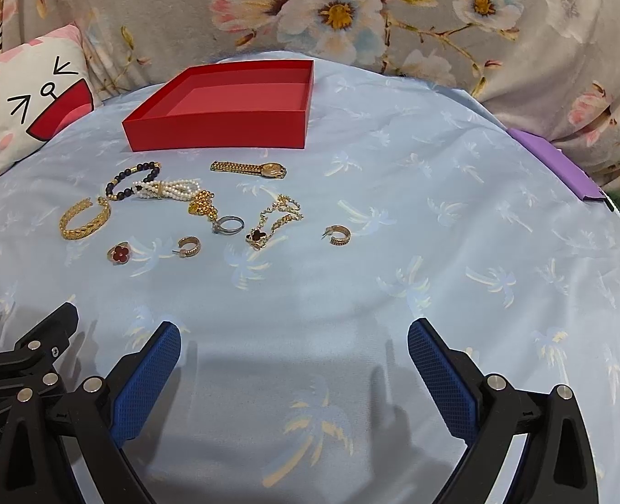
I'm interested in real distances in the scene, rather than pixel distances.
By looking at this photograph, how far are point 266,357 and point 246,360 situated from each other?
1.0cm

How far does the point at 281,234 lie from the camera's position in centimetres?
20.6

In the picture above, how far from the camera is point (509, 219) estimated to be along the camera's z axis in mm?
243

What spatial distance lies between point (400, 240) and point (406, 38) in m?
0.494

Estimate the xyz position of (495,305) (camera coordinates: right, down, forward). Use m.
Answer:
(0.132, 0.038, 0.167)

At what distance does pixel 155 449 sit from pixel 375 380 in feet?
0.382

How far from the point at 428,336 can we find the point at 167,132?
0.343 m

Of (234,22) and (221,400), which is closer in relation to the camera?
(221,400)

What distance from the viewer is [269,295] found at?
0.549 ft

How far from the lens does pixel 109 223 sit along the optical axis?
0.207 meters

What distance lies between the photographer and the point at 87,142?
354 mm

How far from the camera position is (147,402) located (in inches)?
2.94

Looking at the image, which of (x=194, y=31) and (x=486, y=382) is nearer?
(x=486, y=382)

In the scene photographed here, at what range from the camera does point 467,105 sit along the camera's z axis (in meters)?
0.458

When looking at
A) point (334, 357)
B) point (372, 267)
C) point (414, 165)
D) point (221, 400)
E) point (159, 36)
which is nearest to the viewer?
point (221, 400)

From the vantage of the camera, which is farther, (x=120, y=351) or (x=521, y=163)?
(x=521, y=163)

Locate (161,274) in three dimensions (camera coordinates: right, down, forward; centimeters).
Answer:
(-10.0, 1.6, 17.3)

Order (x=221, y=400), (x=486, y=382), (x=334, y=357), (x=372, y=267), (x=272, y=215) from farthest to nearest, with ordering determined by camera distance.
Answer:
(x=272, y=215) > (x=372, y=267) > (x=334, y=357) > (x=221, y=400) > (x=486, y=382)

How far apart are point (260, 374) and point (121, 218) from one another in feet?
0.619

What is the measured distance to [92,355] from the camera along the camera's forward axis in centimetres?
12.4

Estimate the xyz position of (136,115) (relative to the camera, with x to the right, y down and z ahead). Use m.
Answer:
(-0.240, -0.191, 0.307)

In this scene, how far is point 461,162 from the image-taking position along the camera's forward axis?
0.326 meters

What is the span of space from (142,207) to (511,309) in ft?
1.041
